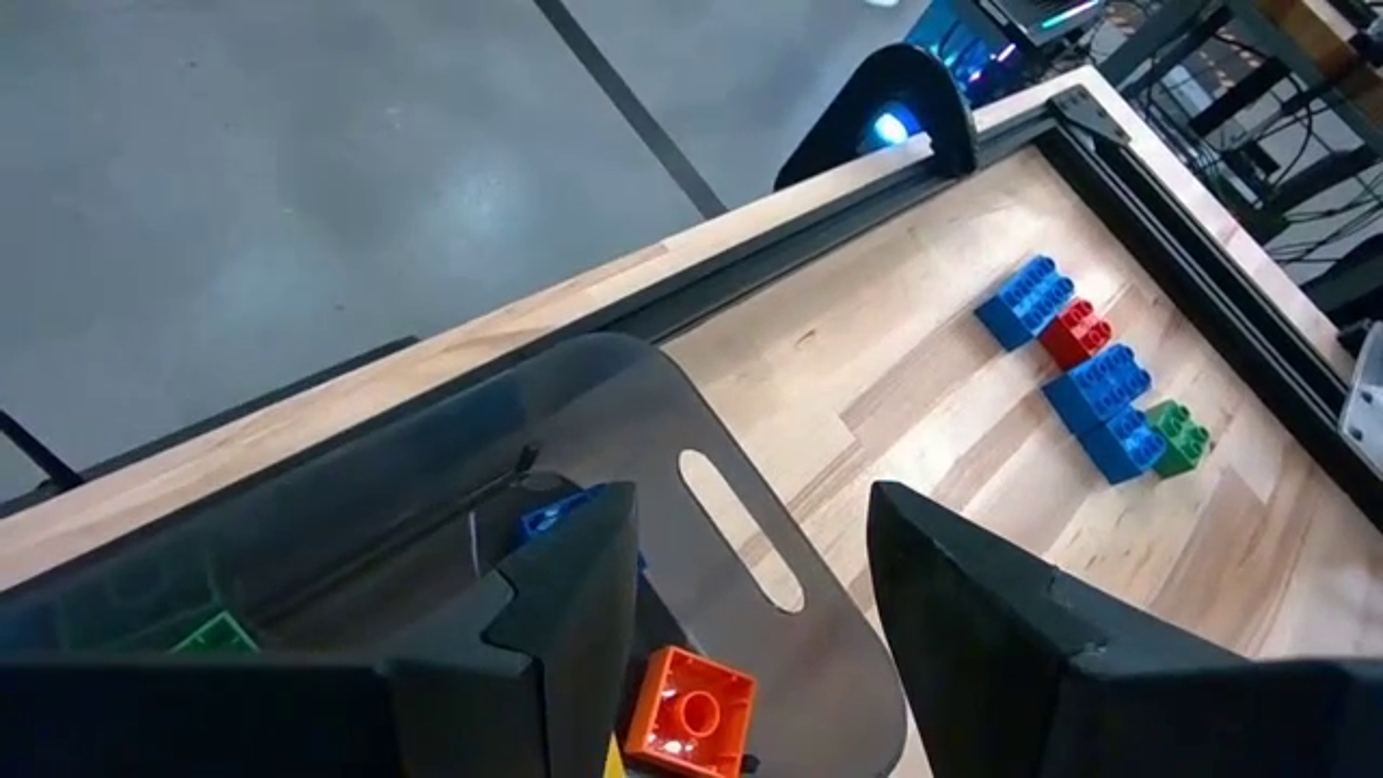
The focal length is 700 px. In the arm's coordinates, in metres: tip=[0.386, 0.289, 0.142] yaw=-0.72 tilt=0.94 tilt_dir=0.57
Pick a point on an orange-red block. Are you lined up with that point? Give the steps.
Orange-red block: at (688, 727)
Going straight down, the gripper lands at: (563, 671)
Gap right in the image ≈ 0.031 m
Gap up in the image ≈ -0.018 m
Image right, in the arm's axes = (cos(yaw), sin(yaw)) = (cos(-0.72), sin(-0.72)) = (0.752, -0.659)
Image up, in the arm's axes = (-sin(yaw), cos(yaw)) = (0.659, 0.752)
Move = gap right × image right + gap up × image up = 0.031 × (0.752, -0.659) + (-0.018) × (0.659, 0.752) = (0.011, -0.034) m
Target = tip + move = (0.386, 0.289) + (0.011, -0.034) = (0.397, 0.255) m
Length of the move = √(0.011² + (-0.034)²) = 0.036 m
Lined up (within 0.02 m)? 0.036 ≥ 0.02, so no
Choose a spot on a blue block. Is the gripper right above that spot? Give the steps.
Blue block: at (1034, 292)
Going straight down, the gripper lands at: (563, 671)
Gap right in the image ≈ 0.244 m
Gap up in the image ≈ 0.215 m
Image right, in the arm's axes = (cos(yaw), sin(yaw)) = (cos(-0.72), sin(-0.72)) = (0.752, -0.659)
Image up, in the arm's axes = (-sin(yaw), cos(yaw)) = (0.659, 0.752)
Move = gap right × image right + gap up × image up = 0.244 × (0.752, -0.659) + 0.215 × (0.659, 0.752) = (0.325, 0.001) m
Target = tip + move = (0.386, 0.289) + (0.325, 0.001) = (0.711, 0.290) m
Length of the move = √(0.325² + 0.001²) = 0.325 m
Lined up (within 0.02 m)? 0.325 ≥ 0.02, so no
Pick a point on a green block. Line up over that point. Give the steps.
Green block: at (1183, 433)
Going straight down, the gripper lands at: (563, 671)
Gap right in the image ≈ 0.336 m
Gap up in the image ≈ 0.146 m
Image right, in the arm's axes = (cos(yaw), sin(yaw)) = (cos(-0.72), sin(-0.72)) = (0.752, -0.659)
Image up, in the arm's axes = (-sin(yaw), cos(yaw)) = (0.659, 0.752)
Move = gap right × image right + gap up × image up = 0.336 × (0.752, -0.659) + 0.146 × (0.659, 0.752) = (0.349, -0.112) m
Target = tip + move = (0.386, 0.289) + (0.349, -0.112) = (0.735, 0.177) m
Length of the move = √(0.349² + (-0.112)²) = 0.367 m
Lined up before moving (within 0.02 m)? 0.367 ≥ 0.02, so no
